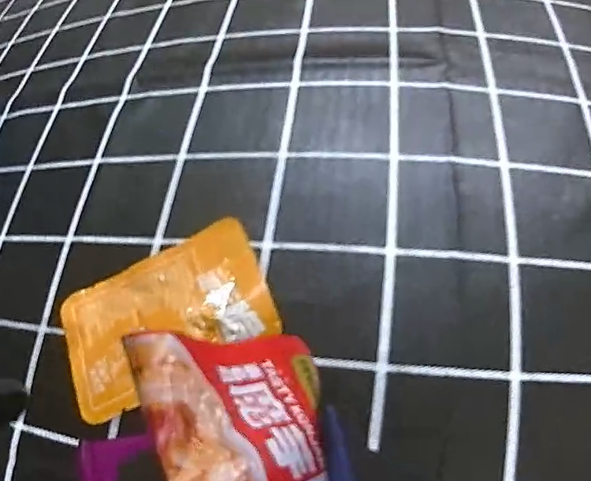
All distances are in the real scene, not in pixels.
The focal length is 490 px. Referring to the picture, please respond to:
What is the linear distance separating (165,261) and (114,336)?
0.040 m

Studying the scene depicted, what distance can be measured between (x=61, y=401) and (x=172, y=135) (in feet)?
0.473

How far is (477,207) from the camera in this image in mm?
198

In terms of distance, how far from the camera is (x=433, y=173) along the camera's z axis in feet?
0.686

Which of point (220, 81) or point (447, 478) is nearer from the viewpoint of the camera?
point (447, 478)

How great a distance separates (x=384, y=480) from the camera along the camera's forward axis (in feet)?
0.278

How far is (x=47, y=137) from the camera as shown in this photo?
0.872ft

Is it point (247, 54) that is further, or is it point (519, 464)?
point (247, 54)

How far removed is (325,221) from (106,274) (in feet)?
0.336

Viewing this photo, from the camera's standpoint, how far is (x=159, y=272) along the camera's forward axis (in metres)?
0.204

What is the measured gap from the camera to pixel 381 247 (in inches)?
7.73

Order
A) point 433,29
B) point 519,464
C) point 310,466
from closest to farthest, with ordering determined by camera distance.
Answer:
point 310,466, point 519,464, point 433,29

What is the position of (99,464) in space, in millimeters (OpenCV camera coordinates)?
(-75, 85, 160)

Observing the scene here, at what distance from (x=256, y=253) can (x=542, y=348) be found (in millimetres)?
124

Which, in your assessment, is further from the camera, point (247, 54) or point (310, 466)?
point (247, 54)

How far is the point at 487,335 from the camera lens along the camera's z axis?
17.2 centimetres

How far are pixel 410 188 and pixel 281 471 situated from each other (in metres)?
0.147

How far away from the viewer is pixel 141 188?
0.758ft

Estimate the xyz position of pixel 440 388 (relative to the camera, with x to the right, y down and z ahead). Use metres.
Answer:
(0.054, 0.053, 0.166)

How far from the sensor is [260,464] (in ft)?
0.283

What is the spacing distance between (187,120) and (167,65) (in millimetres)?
54

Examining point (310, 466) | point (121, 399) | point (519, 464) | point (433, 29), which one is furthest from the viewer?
point (433, 29)

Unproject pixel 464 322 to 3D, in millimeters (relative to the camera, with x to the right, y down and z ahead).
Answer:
(65, 30, 176)
